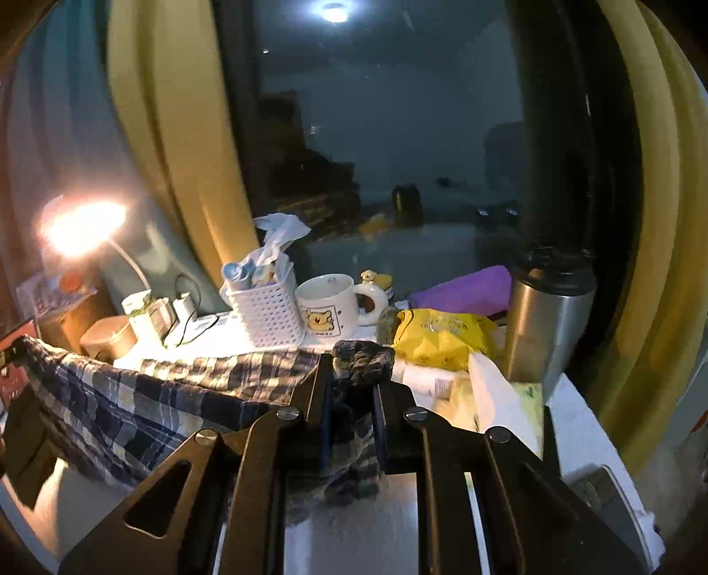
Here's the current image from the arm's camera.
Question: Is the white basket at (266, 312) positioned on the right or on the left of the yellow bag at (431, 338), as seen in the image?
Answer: Left.

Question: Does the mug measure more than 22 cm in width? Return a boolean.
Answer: False

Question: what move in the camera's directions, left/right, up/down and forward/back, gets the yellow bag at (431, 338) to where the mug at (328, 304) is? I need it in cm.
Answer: Left 13.0 cm, up 3.6 cm, forward 10.1 cm.

